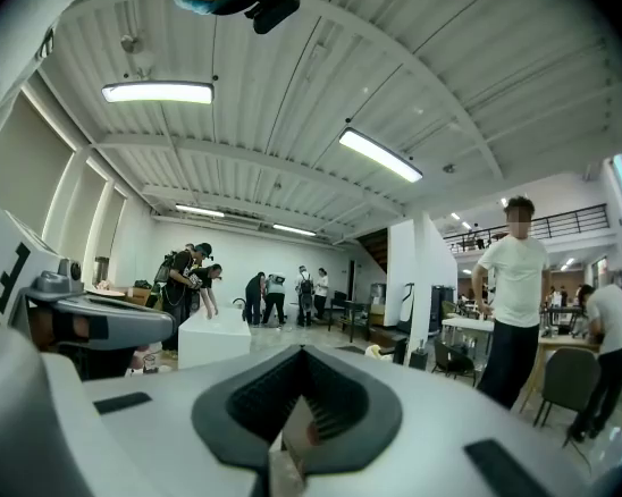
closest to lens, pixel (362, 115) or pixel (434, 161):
pixel (362, 115)
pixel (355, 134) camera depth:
133 cm
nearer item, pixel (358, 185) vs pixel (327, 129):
pixel (327, 129)
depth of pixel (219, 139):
154 cm
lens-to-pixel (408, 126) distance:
133 cm
